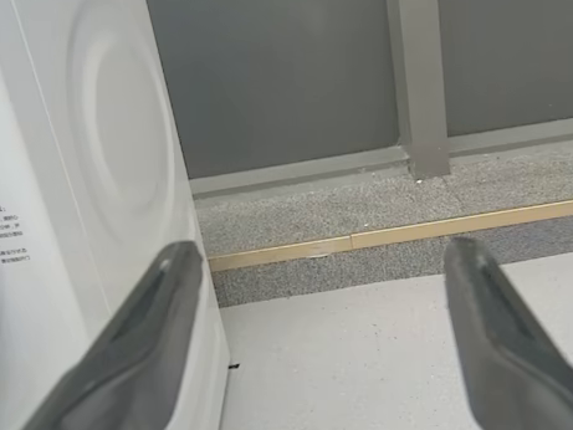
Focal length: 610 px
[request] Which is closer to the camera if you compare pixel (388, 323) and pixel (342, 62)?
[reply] Pixel (388, 323).
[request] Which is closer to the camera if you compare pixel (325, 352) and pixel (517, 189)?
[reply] Pixel (325, 352).
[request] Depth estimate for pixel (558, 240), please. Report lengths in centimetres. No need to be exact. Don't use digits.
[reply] One hundred seventeen centimetres.
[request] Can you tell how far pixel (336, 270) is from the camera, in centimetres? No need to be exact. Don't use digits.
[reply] One hundred twenty centimetres.
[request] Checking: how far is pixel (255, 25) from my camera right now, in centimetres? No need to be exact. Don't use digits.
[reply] One hundred twenty-four centimetres.
